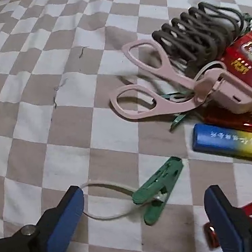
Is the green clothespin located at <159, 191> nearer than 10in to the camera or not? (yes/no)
yes
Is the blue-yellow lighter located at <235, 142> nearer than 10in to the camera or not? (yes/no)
yes
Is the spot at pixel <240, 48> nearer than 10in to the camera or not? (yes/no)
yes
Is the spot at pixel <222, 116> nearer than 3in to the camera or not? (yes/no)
no
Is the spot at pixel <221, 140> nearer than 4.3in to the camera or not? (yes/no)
no
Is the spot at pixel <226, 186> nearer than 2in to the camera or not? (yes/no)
no
